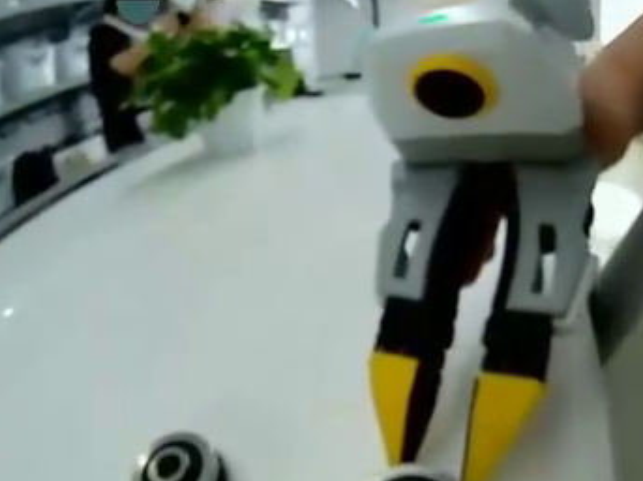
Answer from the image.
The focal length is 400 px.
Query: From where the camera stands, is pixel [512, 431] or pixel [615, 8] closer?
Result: Pixel [512, 431].
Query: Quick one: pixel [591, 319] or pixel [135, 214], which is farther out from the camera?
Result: Pixel [135, 214].
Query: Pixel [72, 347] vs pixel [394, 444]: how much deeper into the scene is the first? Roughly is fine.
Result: Around 146 millimetres.
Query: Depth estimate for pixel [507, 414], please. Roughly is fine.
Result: Around 109 millimetres.
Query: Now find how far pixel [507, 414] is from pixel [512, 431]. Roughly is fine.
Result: Around 6 millimetres.
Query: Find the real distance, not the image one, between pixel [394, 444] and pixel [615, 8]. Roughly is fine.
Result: Around 5677 millimetres.
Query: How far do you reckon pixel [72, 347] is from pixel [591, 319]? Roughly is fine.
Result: Around 391 millimetres.
